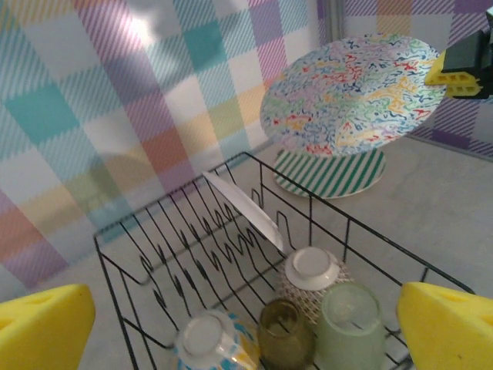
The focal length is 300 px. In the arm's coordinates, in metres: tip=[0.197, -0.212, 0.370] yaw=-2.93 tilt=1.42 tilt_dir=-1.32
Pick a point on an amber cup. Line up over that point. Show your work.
Amber cup: pixel (284, 328)
Spot straight below the gripper: below the picture
Gap right in the picture ≈ -0.007 m
Gap up in the picture ≈ 0.133 m
Picture right, in the arm's axes = (cos(yaw), sin(yaw)) = (cos(-2.93), sin(-2.93)) = (-0.978, -0.210)
Picture up, in the arm's axes = (-sin(yaw), cos(yaw)) = (0.210, -0.978)
Move = gap right * picture right + gap up * picture up = -0.007 * (-0.978, -0.210) + 0.133 * (0.210, -0.978) = (0.035, -0.129) m
Target = tip + move = (0.197, -0.212) + (0.035, -0.129) = (0.232, -0.341) m
Distance to move = sqrt(0.035^2 + (-0.129)^2) = 0.134 m
Lined up before moving (within 0.02 m)? 0.134 >= 0.02, so no
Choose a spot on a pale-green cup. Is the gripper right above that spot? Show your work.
Pale-green cup: pixel (350, 321)
Spot straight below the gripper: below the picture
Gap right in the picture ≈ 0.060 m
Gap up in the picture ≈ 0.109 m
Picture right, in the arm's axes = (cos(yaw), sin(yaw)) = (cos(-2.93), sin(-2.93)) = (-0.978, -0.210)
Picture up, in the arm's axes = (-sin(yaw), cos(yaw)) = (0.210, -0.978)
Move = gap right * picture right + gap up * picture up = 0.060 * (-0.978, -0.210) + 0.109 * (0.210, -0.978) = (-0.036, -0.119) m
Target = tip + move = (0.197, -0.212) + (-0.036, -0.119) = (0.161, -0.331) m
Distance to move = sqrt((-0.036)^2 + (-0.119)^2) = 0.124 m
Lined up (within 0.02 m)? 0.124 >= 0.02, so no
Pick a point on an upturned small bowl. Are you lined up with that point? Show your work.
Upturned small bowl: pixel (313, 270)
Spot straight below the gripper: below the picture
Gap right in the picture ≈ 0.039 m
Gap up in the picture ≈ 0.210 m
Picture right, in the arm's axes = (cos(yaw), sin(yaw)) = (cos(-2.93), sin(-2.93)) = (-0.978, -0.210)
Picture up, in the arm's axes = (-sin(yaw), cos(yaw)) = (0.210, -0.978)
Move = gap right * picture right + gap up * picture up = 0.039 * (-0.978, -0.210) + 0.210 * (0.210, -0.978) = (0.006, -0.214) m
Target = tip + move = (0.197, -0.212) + (0.006, -0.214) = (0.203, -0.426) m
Distance to move = sqrt(0.006^2 + (-0.214)^2) = 0.214 m
Lined up (within 0.02 m)? 0.214 >= 0.02, so no
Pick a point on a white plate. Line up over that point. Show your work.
White plate: pixel (242, 208)
Spot straight below the gripper: below the picture
Gap right in the picture ≈ -0.041 m
Gap up in the picture ≈ 0.275 m
Picture right, in the arm's axes = (cos(yaw), sin(yaw)) = (cos(-2.93), sin(-2.93)) = (-0.978, -0.210)
Picture up, in the arm's axes = (-sin(yaw), cos(yaw)) = (0.210, -0.978)
Move = gap right * picture right + gap up * picture up = -0.041 * (-0.978, -0.210) + 0.275 * (0.210, -0.978) = (0.098, -0.260) m
Target = tip + move = (0.197, -0.212) + (0.098, -0.260) = (0.295, -0.472) m
Distance to move = sqrt(0.098^2 + (-0.260)^2) = 0.278 m
Lined up before moving (within 0.02 m)? 0.278 >= 0.02, so no
